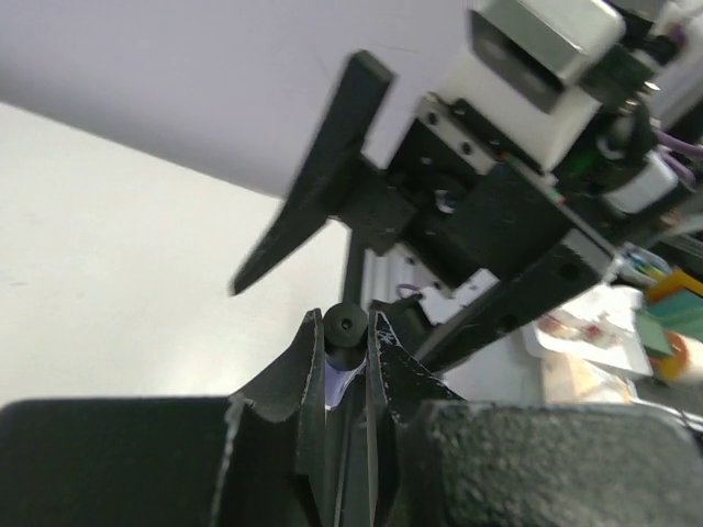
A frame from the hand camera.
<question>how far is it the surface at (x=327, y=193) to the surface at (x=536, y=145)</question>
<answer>Looks like 10 cm.</answer>
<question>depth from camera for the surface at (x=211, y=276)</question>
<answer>I'd estimate 64 cm.</answer>
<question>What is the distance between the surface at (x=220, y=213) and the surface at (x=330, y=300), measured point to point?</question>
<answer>Roughly 23 cm in a straight line.</answer>
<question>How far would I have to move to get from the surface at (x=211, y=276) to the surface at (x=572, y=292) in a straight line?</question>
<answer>Approximately 55 cm.</answer>
